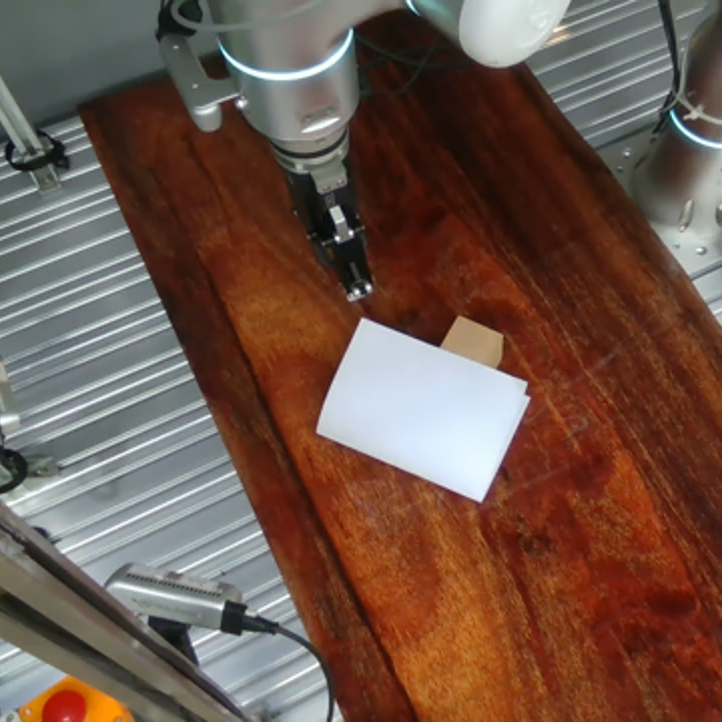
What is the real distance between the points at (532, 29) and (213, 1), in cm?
22.1
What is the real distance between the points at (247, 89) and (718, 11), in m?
0.511
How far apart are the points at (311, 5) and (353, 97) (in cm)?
12.0
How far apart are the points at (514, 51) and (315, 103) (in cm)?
16.4
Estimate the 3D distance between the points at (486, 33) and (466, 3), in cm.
2.3
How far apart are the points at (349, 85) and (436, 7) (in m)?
0.123
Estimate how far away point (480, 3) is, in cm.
60.9
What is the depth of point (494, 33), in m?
0.623
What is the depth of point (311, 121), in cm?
72.6
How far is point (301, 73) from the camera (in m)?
0.684
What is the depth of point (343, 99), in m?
0.732
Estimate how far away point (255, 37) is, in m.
0.645
